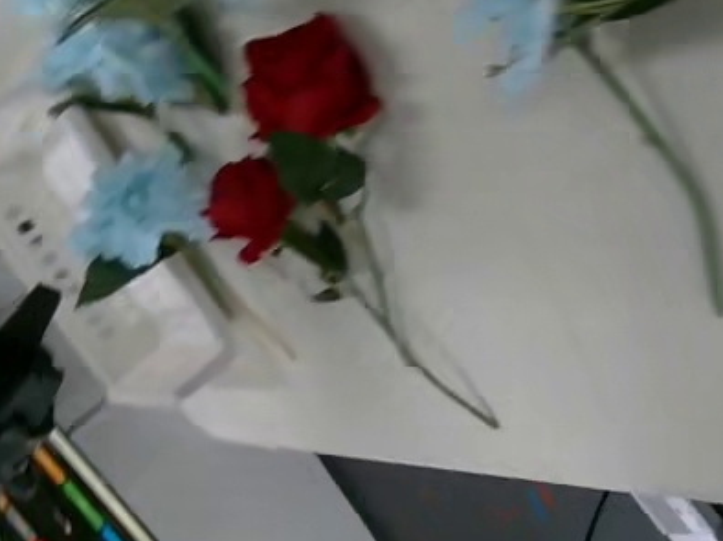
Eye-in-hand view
Along the camera's viewing axis, the deep red artificial rose at (x=311, y=77) is four hundred twenty-seven millimetres out.
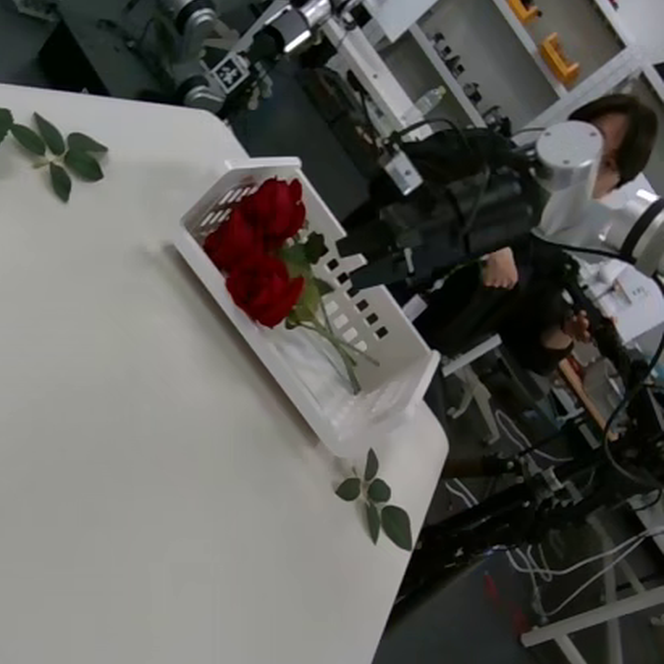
Along the camera's viewing axis, the red flower at (x=267, y=289) is seven hundred thirty-nine millimetres out.
